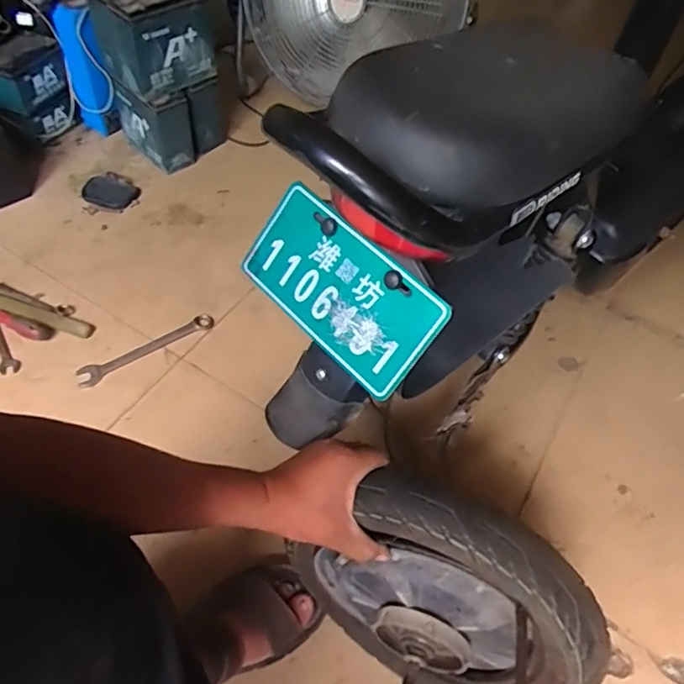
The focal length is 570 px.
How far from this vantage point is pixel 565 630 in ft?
1.523

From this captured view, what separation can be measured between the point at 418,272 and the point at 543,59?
20.7 cm

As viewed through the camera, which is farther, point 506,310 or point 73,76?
point 73,76

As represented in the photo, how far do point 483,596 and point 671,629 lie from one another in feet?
1.495

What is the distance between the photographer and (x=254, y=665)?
712 millimetres

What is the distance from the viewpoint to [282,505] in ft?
1.671

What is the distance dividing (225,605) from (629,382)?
31.51 inches

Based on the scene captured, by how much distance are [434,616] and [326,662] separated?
24.6 centimetres

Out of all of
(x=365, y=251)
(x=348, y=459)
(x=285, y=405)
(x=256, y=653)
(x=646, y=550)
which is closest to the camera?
(x=365, y=251)

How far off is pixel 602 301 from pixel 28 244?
1.161m

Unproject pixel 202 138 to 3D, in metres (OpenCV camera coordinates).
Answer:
(-0.318, -0.466, 1.297)

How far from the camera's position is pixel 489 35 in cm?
46.2

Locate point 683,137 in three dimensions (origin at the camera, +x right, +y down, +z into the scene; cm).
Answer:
(61.9, -37.1, 102.8)

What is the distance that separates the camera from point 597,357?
1076mm

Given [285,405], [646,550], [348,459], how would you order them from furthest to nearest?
[646,550], [285,405], [348,459]

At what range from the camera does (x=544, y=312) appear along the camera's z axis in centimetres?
110.6

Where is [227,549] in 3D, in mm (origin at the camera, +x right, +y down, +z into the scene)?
(-161, 292, 799)

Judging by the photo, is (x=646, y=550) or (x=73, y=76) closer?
(x=646, y=550)

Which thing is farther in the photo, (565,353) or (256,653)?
(565,353)

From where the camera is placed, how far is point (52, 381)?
0.931 m

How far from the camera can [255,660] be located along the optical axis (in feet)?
2.253

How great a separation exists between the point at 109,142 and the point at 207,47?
0.339m

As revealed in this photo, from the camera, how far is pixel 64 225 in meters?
1.152
